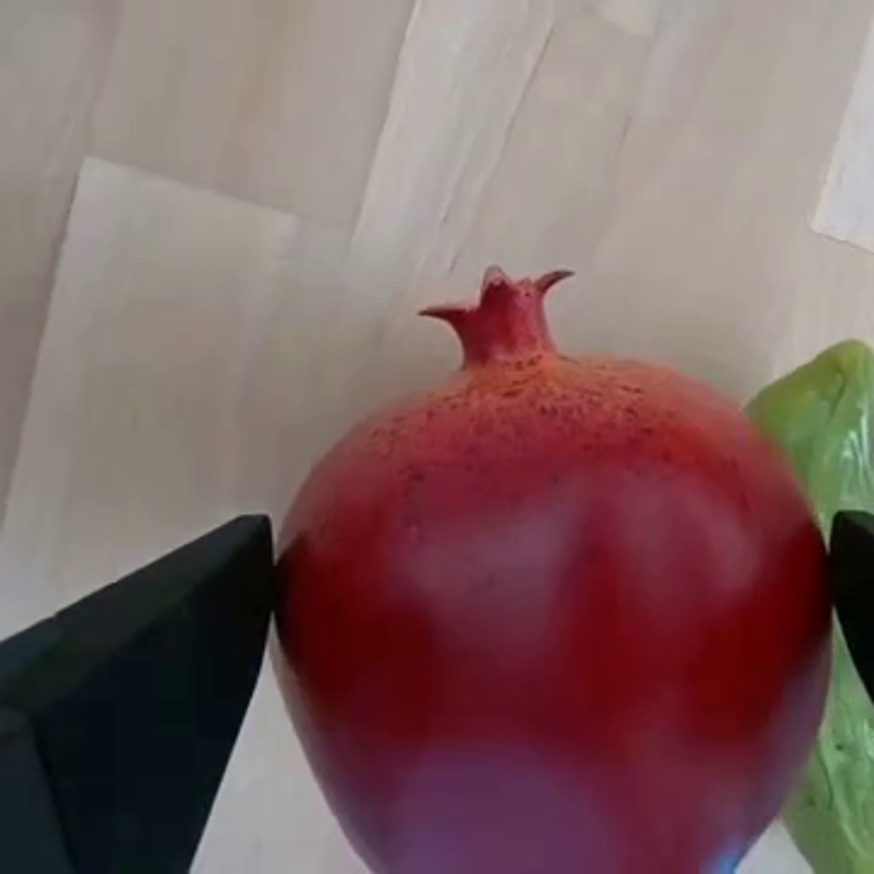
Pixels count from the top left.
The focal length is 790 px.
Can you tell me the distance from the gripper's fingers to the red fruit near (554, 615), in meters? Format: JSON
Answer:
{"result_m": 0.025}
